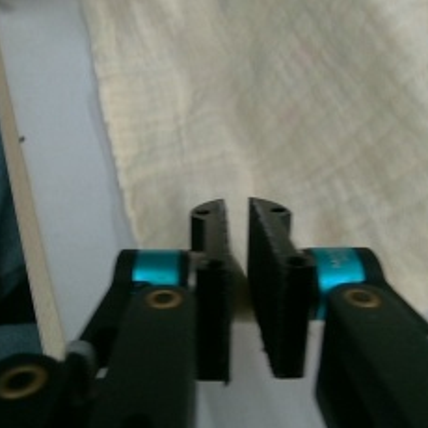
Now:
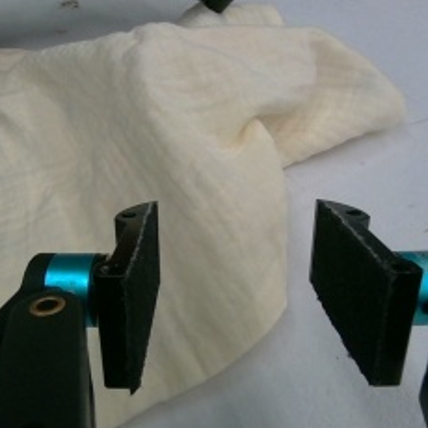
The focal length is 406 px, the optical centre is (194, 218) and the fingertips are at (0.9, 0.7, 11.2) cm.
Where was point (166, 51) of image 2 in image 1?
out of view
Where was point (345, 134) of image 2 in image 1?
out of view
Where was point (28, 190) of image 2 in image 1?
[176, 89]
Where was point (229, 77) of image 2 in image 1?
out of view
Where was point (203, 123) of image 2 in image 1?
[420, 20]
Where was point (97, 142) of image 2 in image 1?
[265, 35]
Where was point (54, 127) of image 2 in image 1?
[203, 16]
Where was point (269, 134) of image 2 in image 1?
out of view
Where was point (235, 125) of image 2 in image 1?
out of view
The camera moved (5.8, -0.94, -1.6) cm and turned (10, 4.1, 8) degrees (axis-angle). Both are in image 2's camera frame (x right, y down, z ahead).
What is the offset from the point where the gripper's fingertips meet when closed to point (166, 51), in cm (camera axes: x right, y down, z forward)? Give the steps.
Same point in image 1: out of view, so can't triangulate
Depth ≈ 19.0 cm
Right of the camera = (x − centre x) × depth ÷ focal length = (166 − 194) × 19.0 ÷ 406 = -1.3 cm
Down from the camera = (y − centre y) × depth ÷ focal length = (51 − 218) × 19.0 ÷ 406 = -7.8 cm
Offset = (right, down, depth) − fingertips = (-1.3, -7.8, 19.0) − (0.9, 0.7, 11.2) = (-2.2, -8.5, 7.8) cm
Would the fingertips close on that exact spot? no
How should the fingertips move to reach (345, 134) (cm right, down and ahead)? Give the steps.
Same point in image 1: out of view, so can't triangulate
Depth ≈ 21.7 cm
Right of the camera = (x − centre x) × depth ÷ focal length = (345 − 194) × 21.7 ÷ 406 = 8.1 cm
Down from the camera = (y − centre y) × depth ÷ focal length = (134 − 218) × 21.7 ÷ 406 = -4.5 cm
Offset = (right, down, depth) − fingertips = (8.1, -4.5, 21.7) − (0.9, 0.7, 11.2) = (7.2, -5.2, 10.5) cm
Would the fingertips close on that exact spot? no
